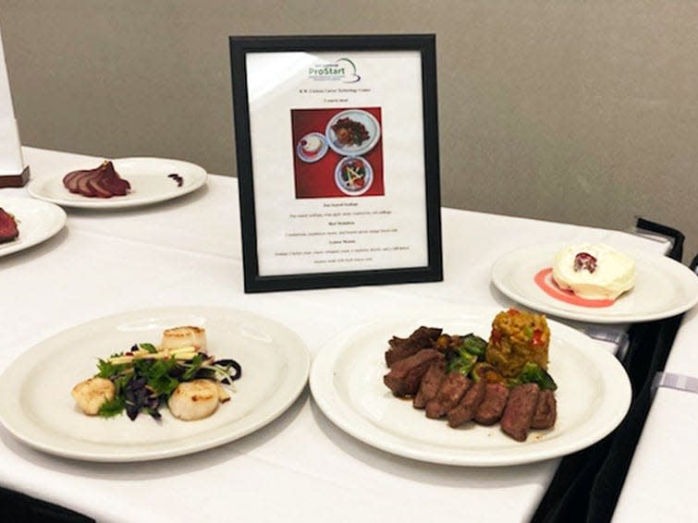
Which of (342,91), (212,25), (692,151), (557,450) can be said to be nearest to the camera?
(557,450)

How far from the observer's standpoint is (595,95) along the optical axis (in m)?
2.57

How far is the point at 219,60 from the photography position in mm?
3181

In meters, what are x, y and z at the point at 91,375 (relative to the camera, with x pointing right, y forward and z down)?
(-0.31, 0.98, 0.14)

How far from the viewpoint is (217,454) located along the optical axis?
2.74 ft

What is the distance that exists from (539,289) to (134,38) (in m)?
2.65

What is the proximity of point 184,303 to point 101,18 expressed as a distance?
8.46ft

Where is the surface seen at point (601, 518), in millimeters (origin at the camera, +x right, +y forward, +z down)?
(244, 776, 248)

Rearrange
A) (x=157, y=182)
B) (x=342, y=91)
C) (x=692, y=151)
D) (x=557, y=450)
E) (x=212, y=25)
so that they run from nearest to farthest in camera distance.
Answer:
(x=557, y=450), (x=342, y=91), (x=157, y=182), (x=692, y=151), (x=212, y=25)

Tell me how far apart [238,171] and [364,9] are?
1824 mm

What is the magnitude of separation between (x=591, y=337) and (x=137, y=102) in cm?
279

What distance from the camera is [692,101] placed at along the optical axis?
243 cm

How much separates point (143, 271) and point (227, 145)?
6.69 ft

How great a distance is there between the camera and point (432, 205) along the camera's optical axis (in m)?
1.24

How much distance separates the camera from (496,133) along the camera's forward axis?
9.06 ft

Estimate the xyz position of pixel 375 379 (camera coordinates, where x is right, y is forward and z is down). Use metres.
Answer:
(0.03, 0.96, 0.14)

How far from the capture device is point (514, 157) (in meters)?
2.76

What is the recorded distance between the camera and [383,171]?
1.23 meters

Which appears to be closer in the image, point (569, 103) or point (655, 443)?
point (655, 443)

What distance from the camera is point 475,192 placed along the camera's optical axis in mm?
2882

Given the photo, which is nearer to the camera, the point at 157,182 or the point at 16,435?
the point at 16,435

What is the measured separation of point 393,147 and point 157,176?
0.75m

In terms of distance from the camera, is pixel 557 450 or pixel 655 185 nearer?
pixel 557 450
